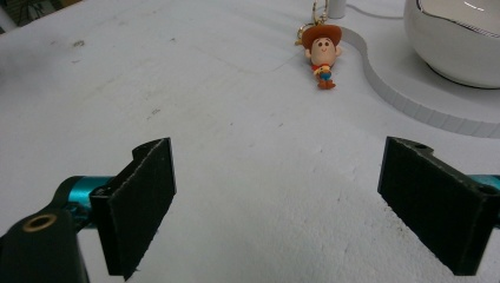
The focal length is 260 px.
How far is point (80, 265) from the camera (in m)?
0.05
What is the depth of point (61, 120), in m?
0.27
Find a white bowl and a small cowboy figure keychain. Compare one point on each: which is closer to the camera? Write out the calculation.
White bowl: at (452, 26), depth ~ 16.9 cm
Small cowboy figure keychain: at (320, 38), depth ~ 26.1 cm
Compare the depths: 16.9 < 26.1
Closer: white bowl
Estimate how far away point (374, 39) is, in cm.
26.7
